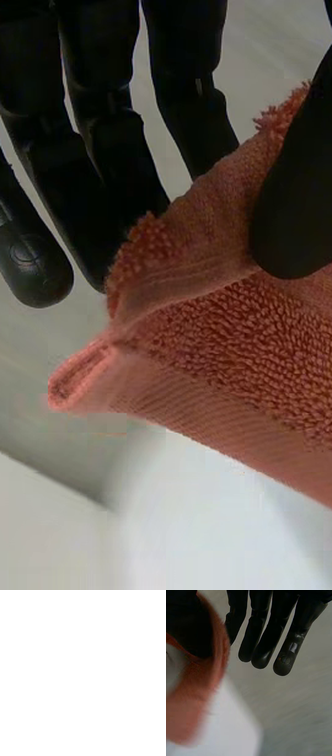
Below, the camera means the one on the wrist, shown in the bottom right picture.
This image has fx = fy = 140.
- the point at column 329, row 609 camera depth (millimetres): 511
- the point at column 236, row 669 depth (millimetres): 667
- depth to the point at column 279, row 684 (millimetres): 628
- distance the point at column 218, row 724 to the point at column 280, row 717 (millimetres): 351
